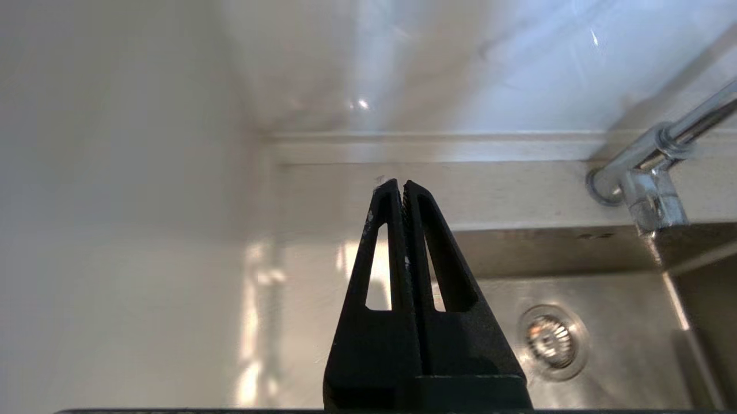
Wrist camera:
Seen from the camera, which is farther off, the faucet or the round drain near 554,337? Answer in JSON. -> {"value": "round drain"}
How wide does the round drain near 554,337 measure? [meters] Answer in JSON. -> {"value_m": 0.111}
